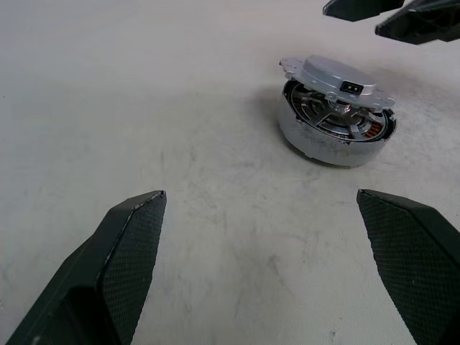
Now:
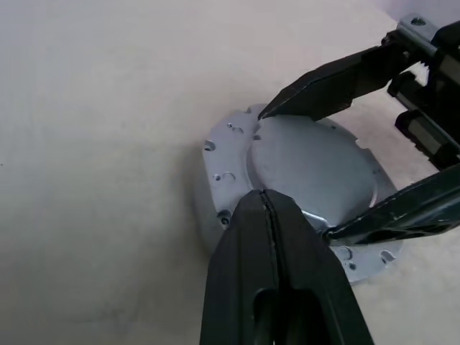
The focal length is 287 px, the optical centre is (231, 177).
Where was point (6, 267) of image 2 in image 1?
[200, 144]
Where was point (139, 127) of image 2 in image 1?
[242, 89]
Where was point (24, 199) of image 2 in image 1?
[197, 120]
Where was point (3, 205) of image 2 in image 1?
[190, 122]
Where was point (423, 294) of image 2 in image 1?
[423, 170]
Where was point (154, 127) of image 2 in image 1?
[249, 88]
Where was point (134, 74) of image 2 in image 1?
[231, 61]
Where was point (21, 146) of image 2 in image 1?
[187, 99]
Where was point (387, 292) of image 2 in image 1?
[399, 168]
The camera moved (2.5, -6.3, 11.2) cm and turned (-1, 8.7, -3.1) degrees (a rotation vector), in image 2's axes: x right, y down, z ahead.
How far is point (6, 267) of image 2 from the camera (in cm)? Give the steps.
Same point in image 1: (200, 144)
Lens distortion: small
With the camera's turn undone = (200, 144) rotated by (1, -8.7, 3.1) degrees = (157, 135)
Parallax in x = 157 - 6 = 151 px
Pixels from centre = 157 - 231 = -74 px
Depth = (focal length * move right - pixels from centre * move ahead) / parallax = (287 * 2.5 - (-74) * 11.2) / 151 = (717.5 - (-828.8)) / 151 = 1546.3 / 151 = 10.2 cm
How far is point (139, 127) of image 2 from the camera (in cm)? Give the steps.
Same point in image 1: (242, 89)
Lens distortion: small
With the camera's turn undone = (242, 89) rotated by (1, -8.7, 3.1) degrees = (203, 83)
Parallax in x = 203 - 139 = 64 px
Pixels from centre = 203 - 231 = -28 px
Depth = (focal length * move right - pixels from centre * move ahead) / parallax = (287 * 2.5 - (-28) * 11.2) / 64 = (717.5 - (-313.6)) / 64 = 1031.1 / 64 = 16.1 cm
